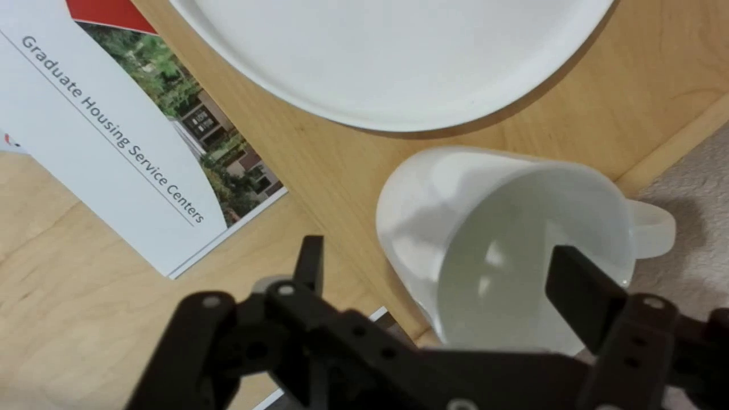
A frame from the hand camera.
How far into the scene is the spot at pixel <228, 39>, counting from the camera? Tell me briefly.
Along the camera's viewing axis, the spot at pixel <228, 39> is 19.3 centimeters out.

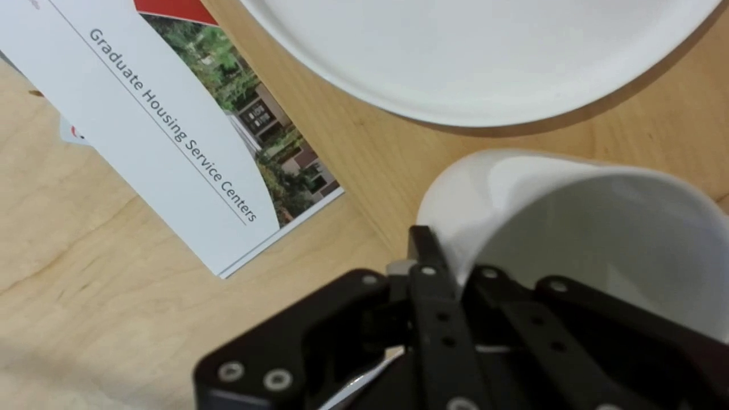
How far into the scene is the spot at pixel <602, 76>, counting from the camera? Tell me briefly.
Along the camera's viewing axis, the spot at pixel <602, 76> is 20.5 centimeters out.

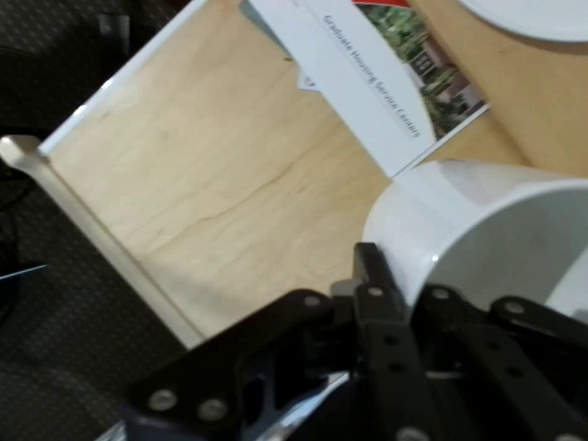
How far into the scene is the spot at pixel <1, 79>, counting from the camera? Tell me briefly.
Along the camera's viewing axis, the spot at pixel <1, 79> is 117.0 centimeters out.

